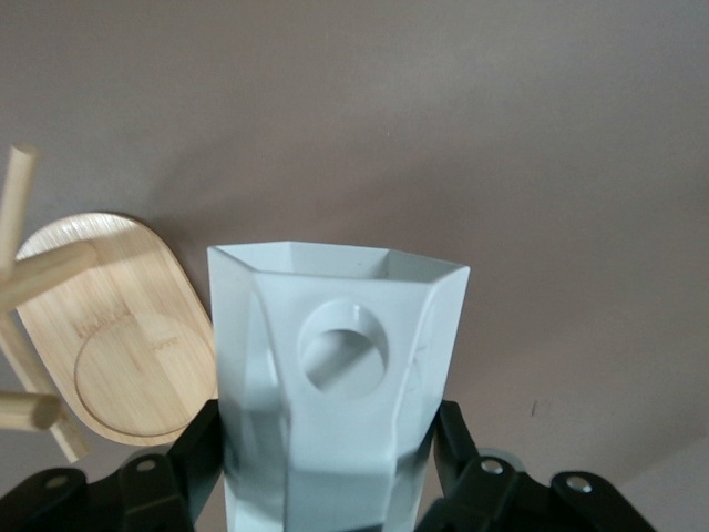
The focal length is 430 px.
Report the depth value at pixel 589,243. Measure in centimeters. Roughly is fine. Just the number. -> 48
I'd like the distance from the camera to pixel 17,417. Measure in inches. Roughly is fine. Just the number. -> 4
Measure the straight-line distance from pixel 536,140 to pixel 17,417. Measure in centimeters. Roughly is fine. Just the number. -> 46
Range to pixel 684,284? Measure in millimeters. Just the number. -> 529
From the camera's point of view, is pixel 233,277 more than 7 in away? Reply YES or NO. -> NO.
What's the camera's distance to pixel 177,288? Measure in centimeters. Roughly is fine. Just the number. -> 37
